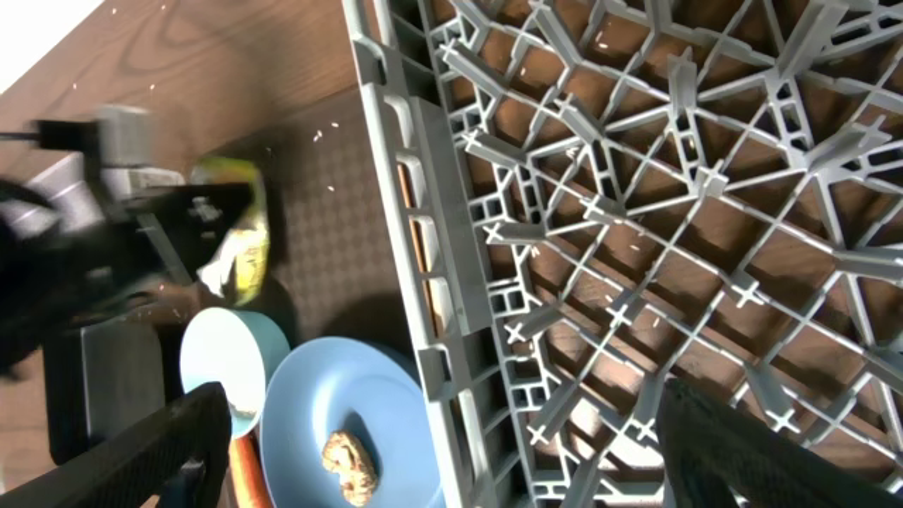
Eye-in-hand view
Comparing the gripper with the large blue plate seen at (340, 388), is the gripper the one farther to the right? Reply YES or NO.
YES
From the camera's perspective, does the hand sit right or left of the carrot seen at (243, 466)?
right
answer left or right: which way must the light blue cup seen at (233, 353) move to be horizontally centred in the image?
right
In the picture, does the path from the carrot seen at (243, 466) to the large blue plate seen at (340, 388) go down or up?
up
Which way does the light blue cup seen at (233, 353) have to go in the picture to reach the carrot seen at (243, 466)? Up or down?
down
